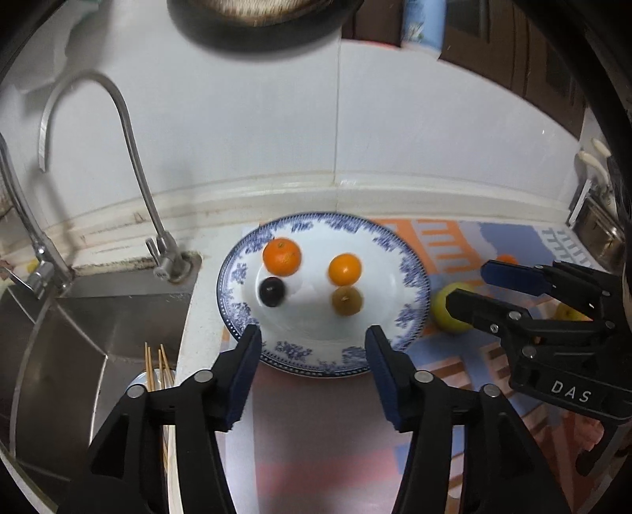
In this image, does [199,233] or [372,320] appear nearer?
[372,320]

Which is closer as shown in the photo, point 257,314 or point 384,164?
point 257,314

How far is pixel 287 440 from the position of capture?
142 millimetres

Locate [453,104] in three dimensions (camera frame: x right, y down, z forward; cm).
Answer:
(19.9, -23.3, 24.2)

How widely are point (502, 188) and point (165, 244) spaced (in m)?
0.566

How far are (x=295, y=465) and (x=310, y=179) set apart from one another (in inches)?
12.70

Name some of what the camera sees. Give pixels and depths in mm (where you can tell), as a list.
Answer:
- blue-and-white plate (410,316): 208 mm
- steel sink (98,328)
- yellow-green fruit (444,312)

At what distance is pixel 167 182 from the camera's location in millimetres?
287

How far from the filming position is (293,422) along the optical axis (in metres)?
0.153

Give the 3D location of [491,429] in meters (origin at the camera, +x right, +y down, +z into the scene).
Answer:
(0.053, 0.048, 0.045)

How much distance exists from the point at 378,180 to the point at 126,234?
41.0 centimetres

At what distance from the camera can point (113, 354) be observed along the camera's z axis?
196 millimetres

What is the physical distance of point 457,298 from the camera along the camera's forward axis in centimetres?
12.5

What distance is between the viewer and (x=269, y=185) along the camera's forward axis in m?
0.315

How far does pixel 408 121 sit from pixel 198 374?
0.348 meters

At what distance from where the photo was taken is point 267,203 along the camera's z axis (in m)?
0.322

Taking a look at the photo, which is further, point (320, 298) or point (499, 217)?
point (499, 217)

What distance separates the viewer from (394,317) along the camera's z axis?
21.2 centimetres
